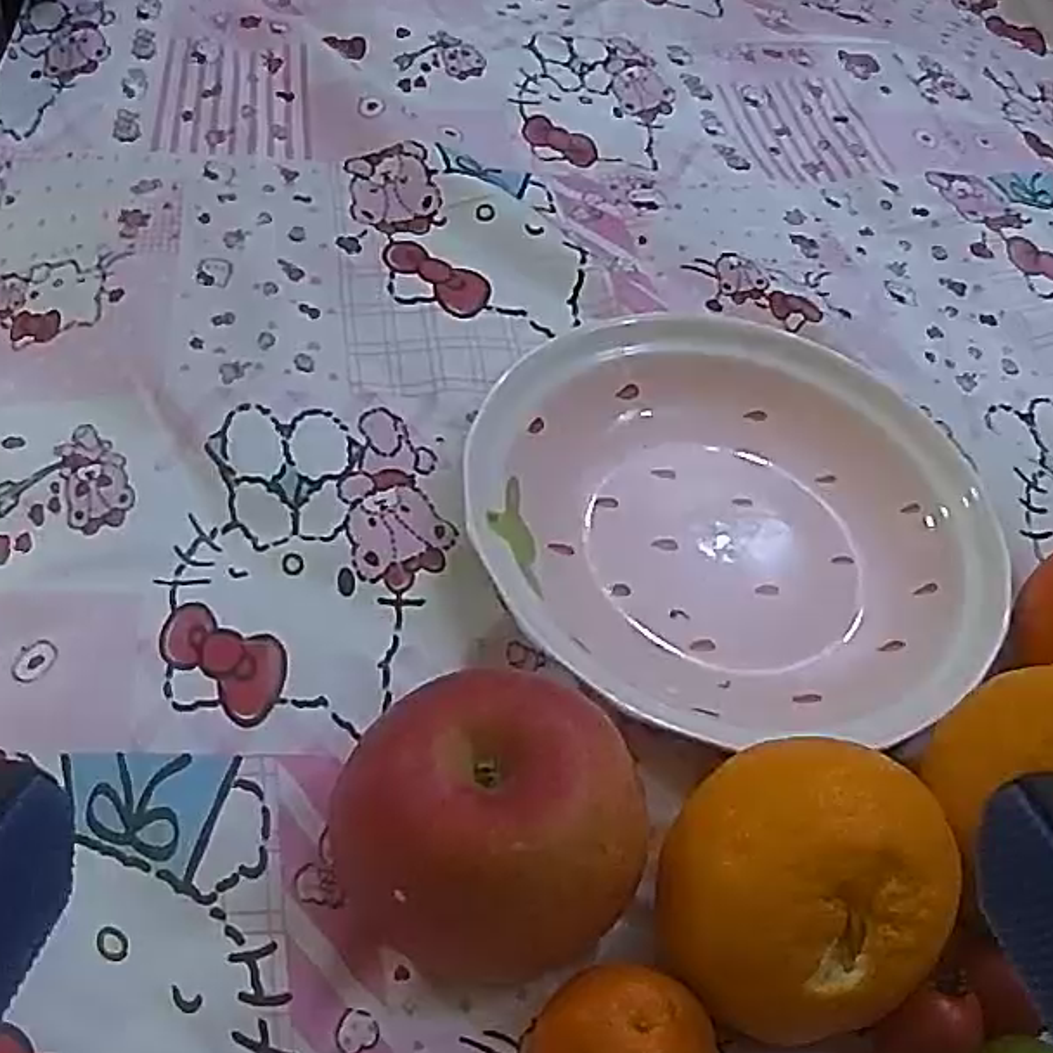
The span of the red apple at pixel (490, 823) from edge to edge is 7.8 centimeters.
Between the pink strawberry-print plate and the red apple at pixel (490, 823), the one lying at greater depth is the pink strawberry-print plate.
